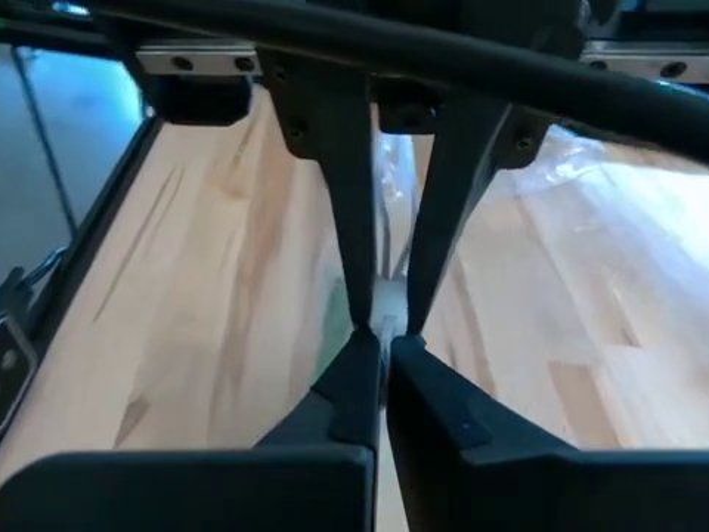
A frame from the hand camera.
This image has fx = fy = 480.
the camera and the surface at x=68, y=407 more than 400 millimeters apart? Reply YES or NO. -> NO
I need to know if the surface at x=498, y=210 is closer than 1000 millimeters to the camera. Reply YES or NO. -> YES
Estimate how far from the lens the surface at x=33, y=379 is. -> I'd estimate 254 millimeters.
